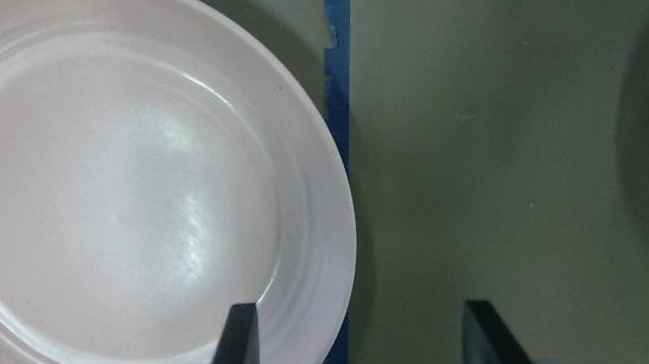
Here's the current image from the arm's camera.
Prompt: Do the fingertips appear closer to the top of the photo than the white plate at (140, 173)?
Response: No.

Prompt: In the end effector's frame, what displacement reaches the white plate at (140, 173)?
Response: Should be 8.7cm to the left, 3.2cm up and 7.5cm forward.

